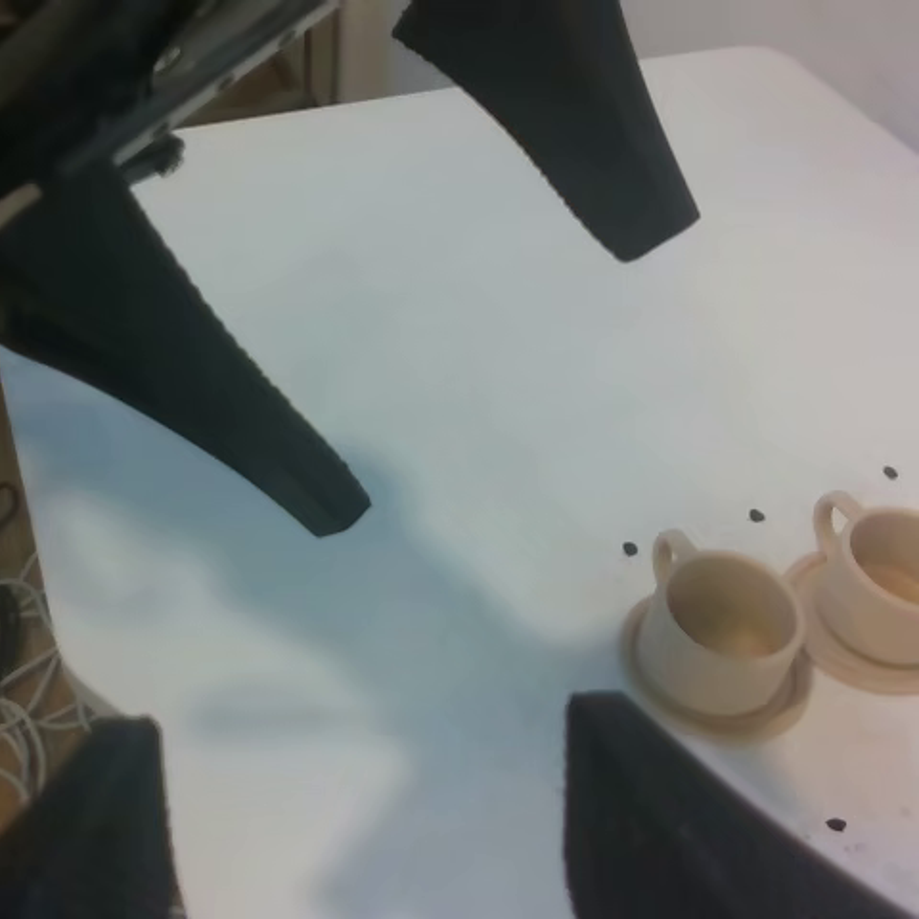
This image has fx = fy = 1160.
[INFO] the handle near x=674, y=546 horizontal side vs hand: right
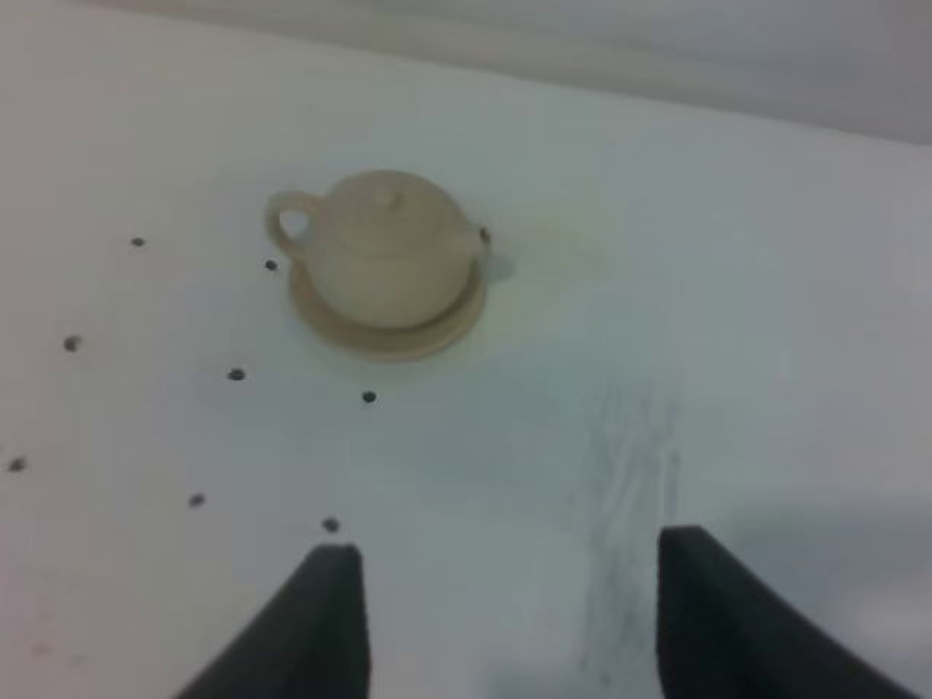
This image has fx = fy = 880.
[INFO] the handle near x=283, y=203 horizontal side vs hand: left
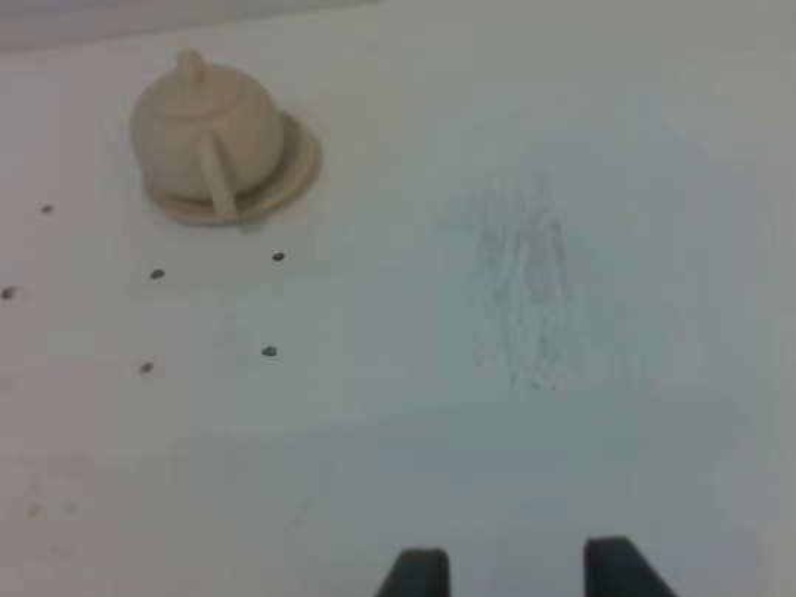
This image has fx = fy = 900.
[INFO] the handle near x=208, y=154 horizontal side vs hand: left
